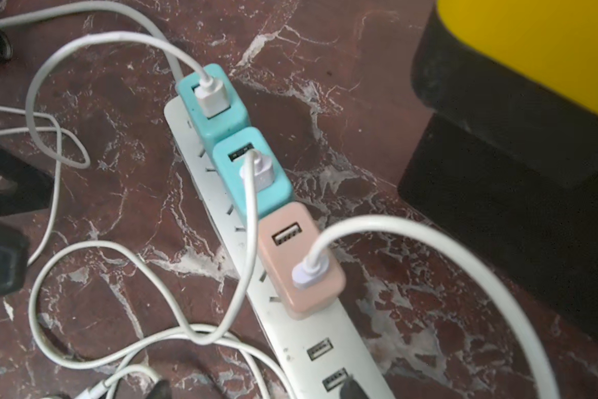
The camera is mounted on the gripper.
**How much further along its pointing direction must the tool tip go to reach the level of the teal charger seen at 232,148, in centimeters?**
roughly 9.4 cm

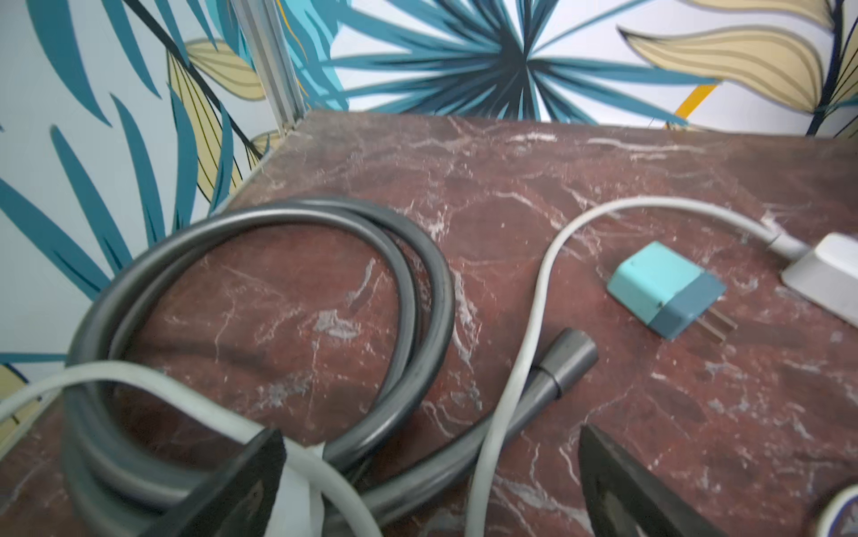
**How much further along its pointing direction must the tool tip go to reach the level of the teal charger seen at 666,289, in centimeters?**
roughly 8.7 cm

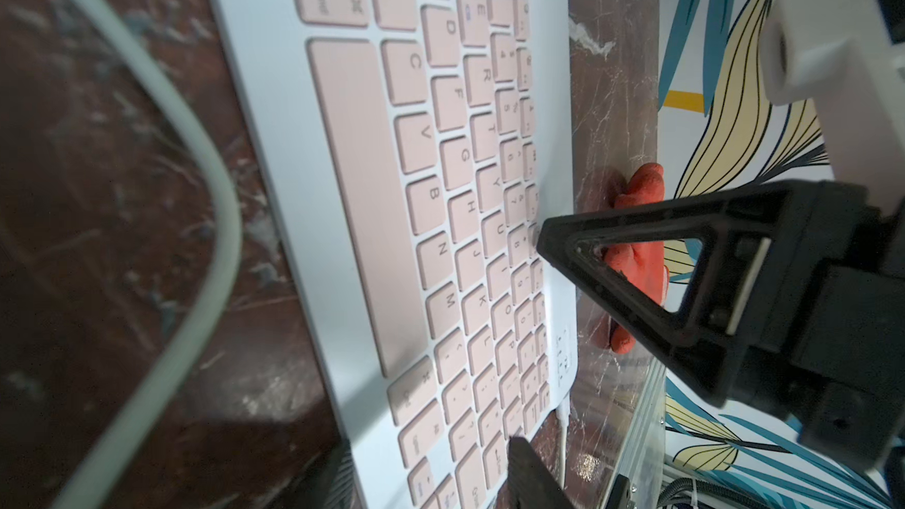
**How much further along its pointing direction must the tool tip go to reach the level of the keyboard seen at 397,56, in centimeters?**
roughly 4.4 cm

